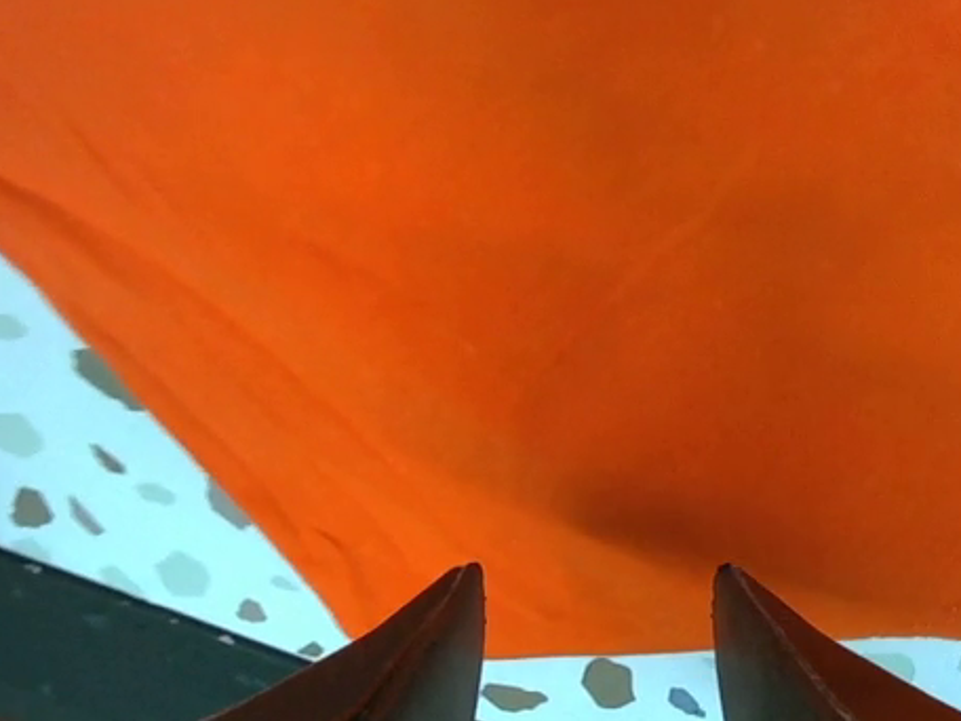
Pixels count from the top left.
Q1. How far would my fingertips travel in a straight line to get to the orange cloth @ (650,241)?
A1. About 6.2cm.

